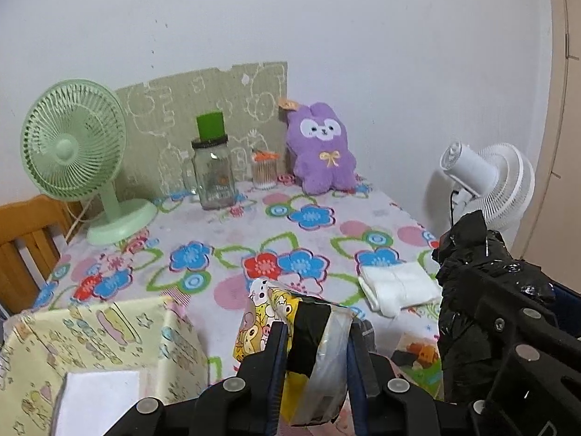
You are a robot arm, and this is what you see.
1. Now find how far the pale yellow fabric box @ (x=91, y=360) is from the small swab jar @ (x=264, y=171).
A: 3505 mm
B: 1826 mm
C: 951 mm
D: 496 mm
D
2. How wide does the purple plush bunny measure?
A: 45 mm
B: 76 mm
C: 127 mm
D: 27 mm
C
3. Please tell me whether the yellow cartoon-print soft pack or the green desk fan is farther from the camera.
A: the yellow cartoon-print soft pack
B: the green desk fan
B
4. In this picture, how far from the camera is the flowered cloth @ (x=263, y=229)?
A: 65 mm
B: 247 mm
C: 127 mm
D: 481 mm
D
